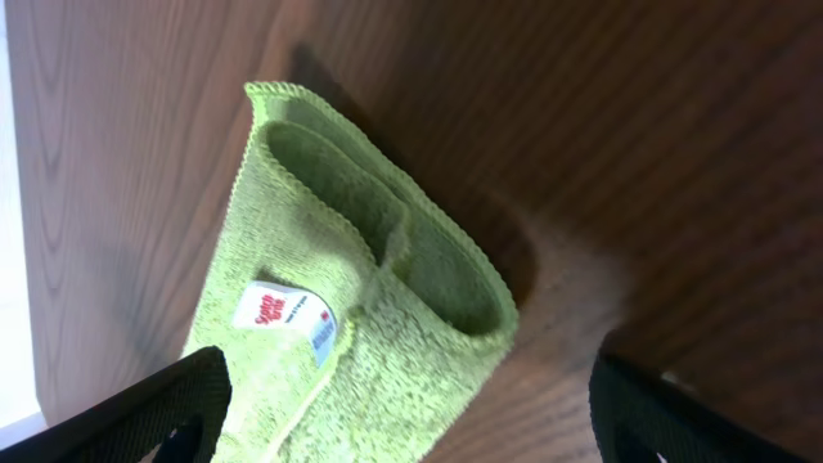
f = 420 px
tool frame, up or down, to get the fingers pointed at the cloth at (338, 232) Up.
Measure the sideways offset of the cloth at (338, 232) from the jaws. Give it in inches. 0.7 inches left.
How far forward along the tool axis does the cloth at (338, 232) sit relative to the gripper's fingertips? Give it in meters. 0.021 meters.
